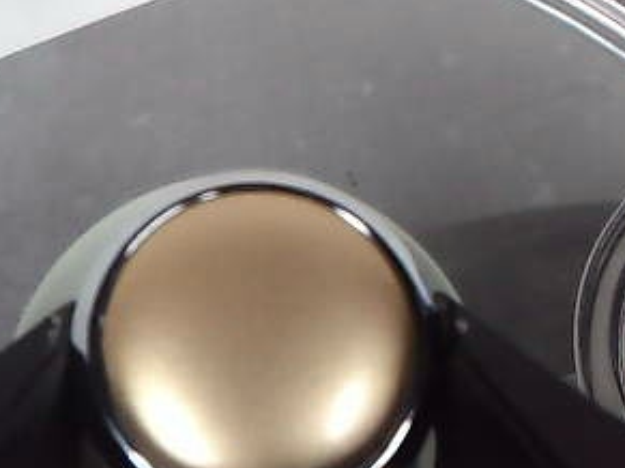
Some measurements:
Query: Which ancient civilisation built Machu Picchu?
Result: The Inca
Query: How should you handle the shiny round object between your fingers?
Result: Grip its sides evenly and gently, so it doesn't slip or get scratched
Query: Give the depth of the point at (194, 299) relative to the camera. Give it in meters. Just the number.
Result: 0.111
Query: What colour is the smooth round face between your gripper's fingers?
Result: Gold-brown
Query: Could you estimate how far the point at (295, 132) is from the camera, in meters? Just the number.
Result: 0.732
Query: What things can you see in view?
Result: A round object with a shiny rim, black gripper fingers, a grey surface, and curved shiny metallic edges at the right
Query: Say the depth of the point at (338, 250). Give it in meters. Just the number.
Result: 0.114
Query: Depth reading at the spot at (198, 110), in meters? Just the number.
Result: 0.779
